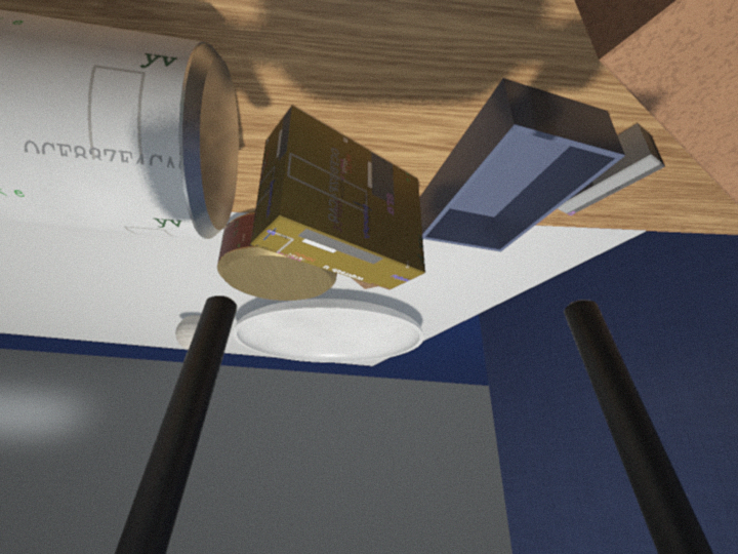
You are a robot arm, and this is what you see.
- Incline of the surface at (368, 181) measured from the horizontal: 90°
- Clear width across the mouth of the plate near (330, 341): 8.6 inches
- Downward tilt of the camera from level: 25°
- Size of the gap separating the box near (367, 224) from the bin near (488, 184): 0.3 inches
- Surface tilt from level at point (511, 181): 0°
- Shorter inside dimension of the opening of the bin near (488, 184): 2.1 inches
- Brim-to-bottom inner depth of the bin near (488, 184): 1.0 inches
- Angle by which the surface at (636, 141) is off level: 90°
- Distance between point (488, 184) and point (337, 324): 11.4 inches
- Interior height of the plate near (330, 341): 0.8 inches
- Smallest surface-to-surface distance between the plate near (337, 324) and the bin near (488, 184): 5.8 inches
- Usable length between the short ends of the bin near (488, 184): 3.5 inches
